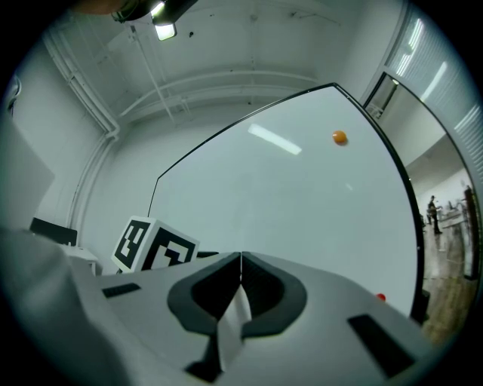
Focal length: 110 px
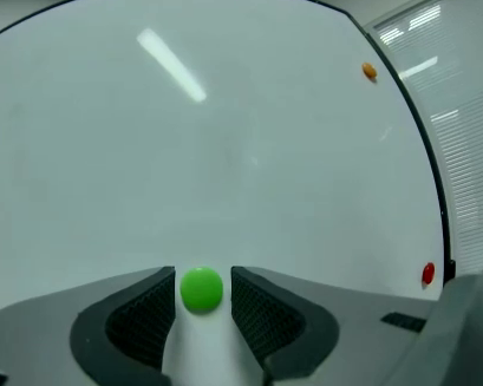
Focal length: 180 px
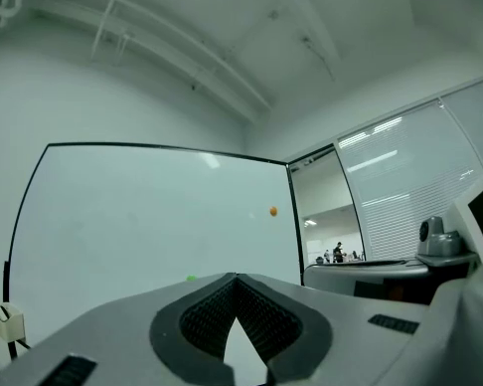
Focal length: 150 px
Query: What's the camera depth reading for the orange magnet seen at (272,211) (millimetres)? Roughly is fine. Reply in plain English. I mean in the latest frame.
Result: Its depth is about 561 mm.
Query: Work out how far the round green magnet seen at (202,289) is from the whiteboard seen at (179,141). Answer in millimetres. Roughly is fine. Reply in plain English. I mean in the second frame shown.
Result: Somewhere around 116 mm.
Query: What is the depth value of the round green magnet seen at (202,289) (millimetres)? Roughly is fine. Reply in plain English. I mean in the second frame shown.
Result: Somewhere near 117 mm.
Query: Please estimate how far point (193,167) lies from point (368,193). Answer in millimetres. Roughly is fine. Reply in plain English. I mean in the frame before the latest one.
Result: It's about 179 mm.
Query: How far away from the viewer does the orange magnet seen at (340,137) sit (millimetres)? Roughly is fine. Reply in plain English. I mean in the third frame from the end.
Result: Roughly 182 mm.
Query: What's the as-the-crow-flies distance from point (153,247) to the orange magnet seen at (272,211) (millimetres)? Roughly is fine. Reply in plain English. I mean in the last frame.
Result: About 429 mm apart.
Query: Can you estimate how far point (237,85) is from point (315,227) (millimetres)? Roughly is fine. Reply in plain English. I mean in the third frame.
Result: Somewhere around 2299 mm.
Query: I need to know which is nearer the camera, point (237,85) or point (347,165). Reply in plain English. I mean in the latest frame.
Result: Should be point (347,165).
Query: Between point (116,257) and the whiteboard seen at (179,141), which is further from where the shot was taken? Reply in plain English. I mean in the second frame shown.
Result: Looks like the whiteboard seen at (179,141).
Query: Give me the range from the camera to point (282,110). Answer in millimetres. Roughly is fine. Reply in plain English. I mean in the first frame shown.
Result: Depth: 303 mm.
